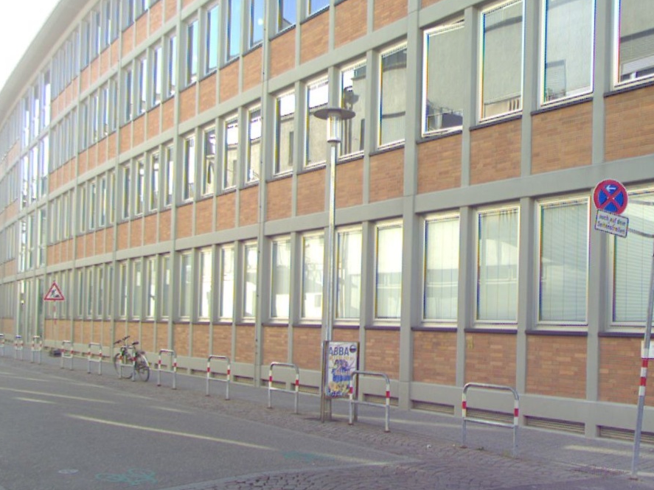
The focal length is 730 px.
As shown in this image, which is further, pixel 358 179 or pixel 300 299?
pixel 300 299

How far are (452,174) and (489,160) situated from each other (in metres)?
0.82

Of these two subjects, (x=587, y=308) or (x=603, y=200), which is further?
(x=587, y=308)

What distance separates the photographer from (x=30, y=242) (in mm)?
38465

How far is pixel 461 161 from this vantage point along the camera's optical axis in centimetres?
1234

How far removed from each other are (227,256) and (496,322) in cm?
920

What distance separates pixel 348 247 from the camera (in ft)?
48.7

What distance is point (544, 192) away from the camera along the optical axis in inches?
435

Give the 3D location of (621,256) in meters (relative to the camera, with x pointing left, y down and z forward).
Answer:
(-4.08, 0.15, 9.96)

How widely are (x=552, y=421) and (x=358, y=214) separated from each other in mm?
5651

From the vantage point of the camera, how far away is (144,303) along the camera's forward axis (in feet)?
76.4

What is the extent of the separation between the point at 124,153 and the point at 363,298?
14082 millimetres

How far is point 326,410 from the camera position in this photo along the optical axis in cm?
1154

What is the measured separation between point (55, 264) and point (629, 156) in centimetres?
2762

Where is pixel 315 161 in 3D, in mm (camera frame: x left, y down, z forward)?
(217, -1721, 15939)

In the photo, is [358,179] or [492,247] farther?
[358,179]

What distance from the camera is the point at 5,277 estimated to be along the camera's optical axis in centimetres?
4371

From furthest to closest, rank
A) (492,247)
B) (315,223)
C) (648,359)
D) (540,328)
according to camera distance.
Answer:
1. (315,223)
2. (492,247)
3. (540,328)
4. (648,359)

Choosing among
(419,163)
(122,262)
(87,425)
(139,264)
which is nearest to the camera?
(87,425)

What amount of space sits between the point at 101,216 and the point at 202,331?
10.1 metres

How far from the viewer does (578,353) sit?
1015 centimetres

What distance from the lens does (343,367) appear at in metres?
11.6

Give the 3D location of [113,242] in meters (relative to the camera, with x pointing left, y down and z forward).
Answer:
(7.36, -0.03, 25.77)
